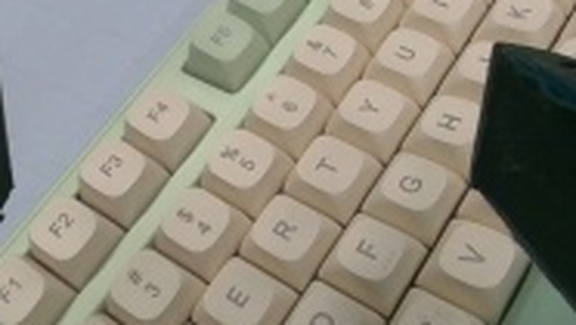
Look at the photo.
(1) depth from camera for pixel (472, 57)
Report lengths in cm. Number only.
Solution: 17.2
(2) Q: distance between pixel (292, 252) and pixel (416, 227)? Report lengths in cm. Number only.
Solution: 2.8
(3) Any letter keys in view?
Solution: yes
